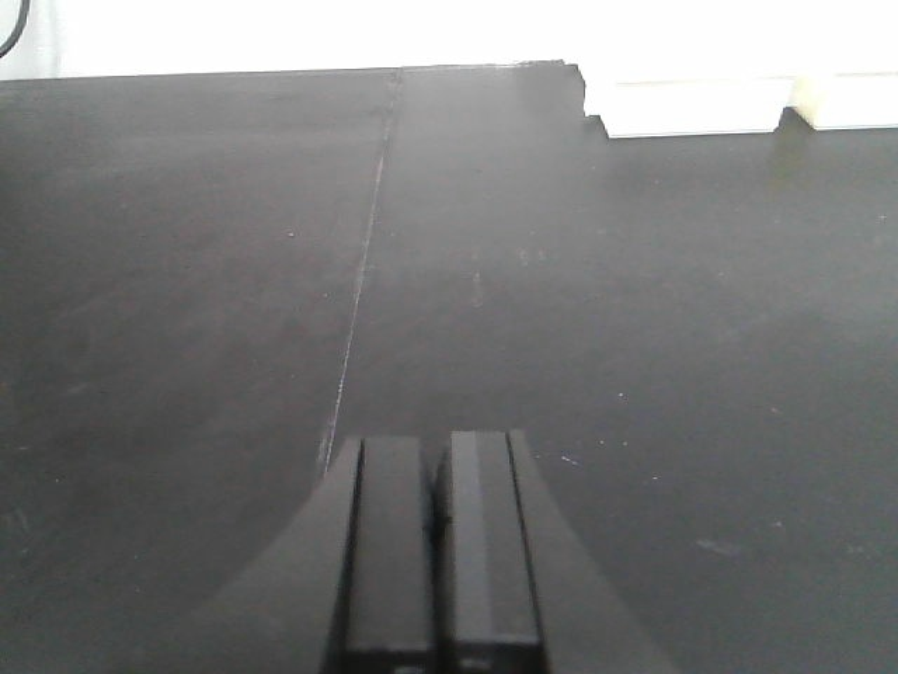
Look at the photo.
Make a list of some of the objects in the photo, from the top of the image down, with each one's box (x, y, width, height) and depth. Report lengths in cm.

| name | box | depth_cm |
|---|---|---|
| white box | [791, 73, 107, 56] | 52.7 |
| white box | [584, 76, 209, 62] | 53.0 |

